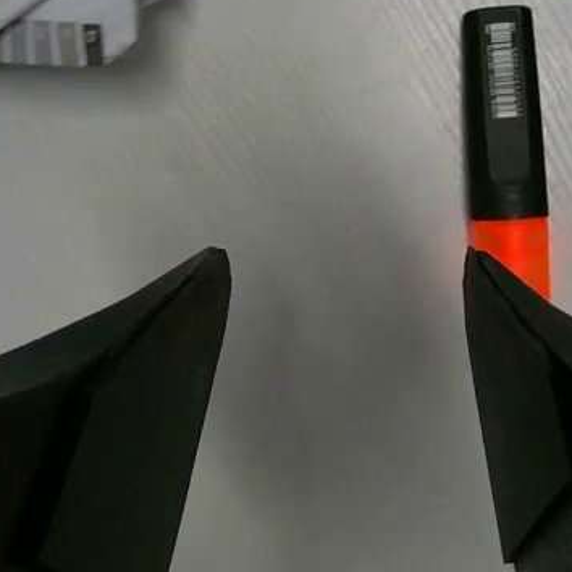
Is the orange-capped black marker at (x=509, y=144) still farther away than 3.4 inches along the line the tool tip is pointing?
Nope.

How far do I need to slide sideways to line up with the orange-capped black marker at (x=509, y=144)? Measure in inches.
Right: 2.1 inches.

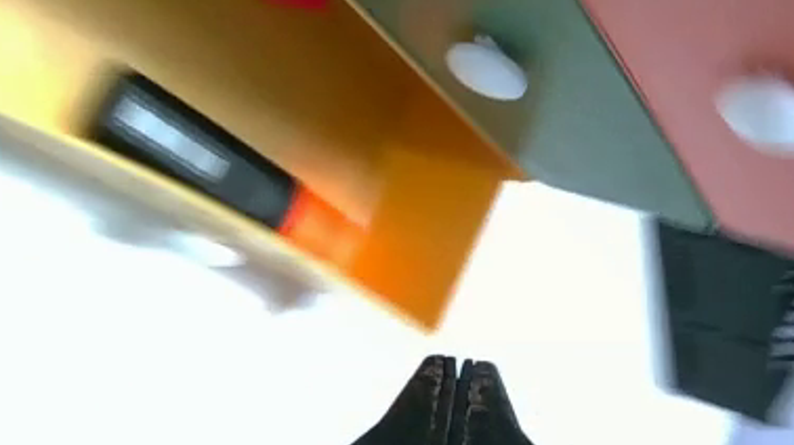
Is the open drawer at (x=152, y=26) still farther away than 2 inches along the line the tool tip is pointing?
Yep.

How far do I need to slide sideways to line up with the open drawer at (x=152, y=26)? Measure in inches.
Left: 3.9 inches.

